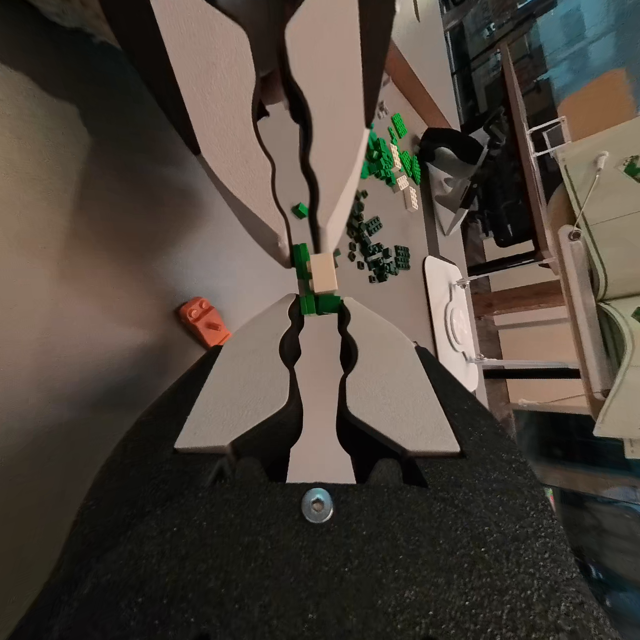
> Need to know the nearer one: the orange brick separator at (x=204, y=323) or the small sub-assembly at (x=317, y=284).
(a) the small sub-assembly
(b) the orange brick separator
(a) the small sub-assembly
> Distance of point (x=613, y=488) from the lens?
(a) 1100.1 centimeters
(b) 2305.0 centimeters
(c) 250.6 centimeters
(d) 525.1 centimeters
(c) 250.6 centimeters
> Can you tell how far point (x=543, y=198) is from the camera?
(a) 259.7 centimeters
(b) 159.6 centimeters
(b) 159.6 centimeters
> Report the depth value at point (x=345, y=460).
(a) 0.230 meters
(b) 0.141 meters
(a) 0.230 meters
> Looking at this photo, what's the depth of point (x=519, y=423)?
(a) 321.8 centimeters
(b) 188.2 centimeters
(a) 321.8 centimeters
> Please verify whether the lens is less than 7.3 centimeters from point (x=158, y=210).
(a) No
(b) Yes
(a) No
